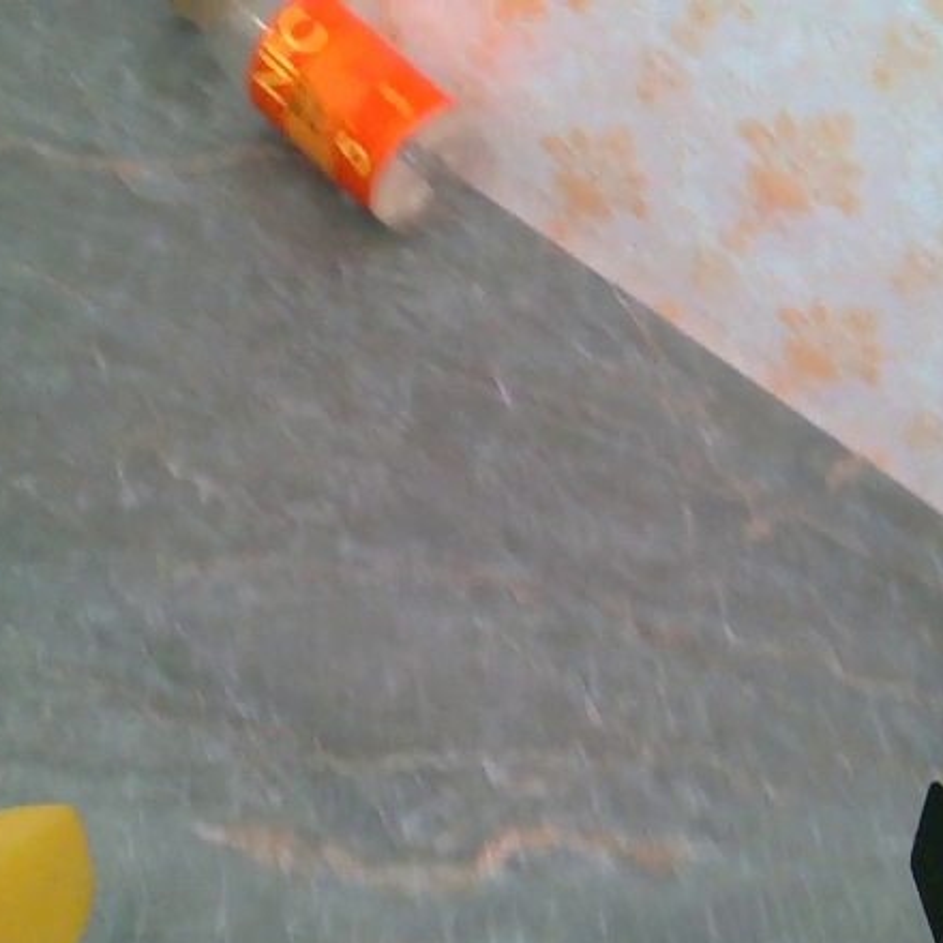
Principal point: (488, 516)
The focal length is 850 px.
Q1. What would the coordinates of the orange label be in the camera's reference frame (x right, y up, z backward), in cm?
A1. -6.0, 17.1, -33.7

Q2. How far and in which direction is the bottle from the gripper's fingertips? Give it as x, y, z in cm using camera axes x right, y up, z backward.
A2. -4.5, 19.0, -24.2

